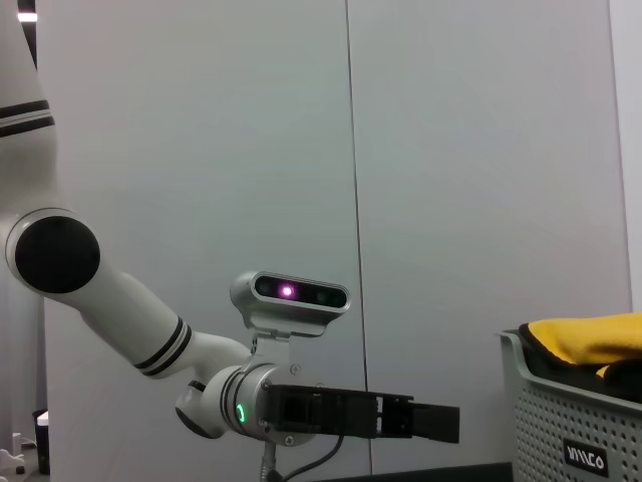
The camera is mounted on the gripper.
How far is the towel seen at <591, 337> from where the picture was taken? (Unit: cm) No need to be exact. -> 59 cm.
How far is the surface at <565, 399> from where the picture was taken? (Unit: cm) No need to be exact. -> 56 cm.
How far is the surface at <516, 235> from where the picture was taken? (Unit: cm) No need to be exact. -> 83 cm.
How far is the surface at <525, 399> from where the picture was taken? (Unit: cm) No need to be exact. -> 63 cm.
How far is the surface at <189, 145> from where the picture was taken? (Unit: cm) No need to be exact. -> 79 cm.
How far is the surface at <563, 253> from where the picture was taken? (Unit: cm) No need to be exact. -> 84 cm.
